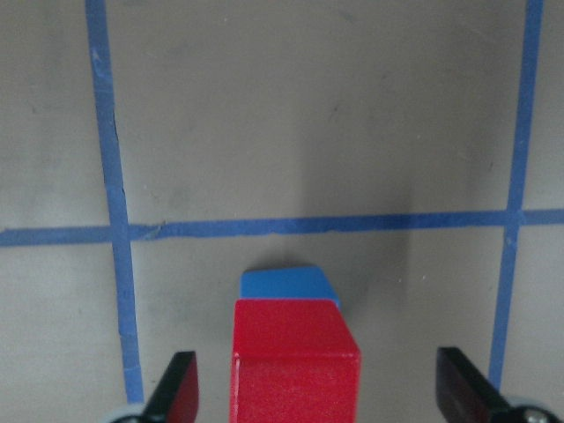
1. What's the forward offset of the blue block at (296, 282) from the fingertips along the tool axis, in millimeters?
Roughly 64 millimeters.
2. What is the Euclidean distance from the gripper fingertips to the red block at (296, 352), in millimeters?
14 millimeters from the fingertips.
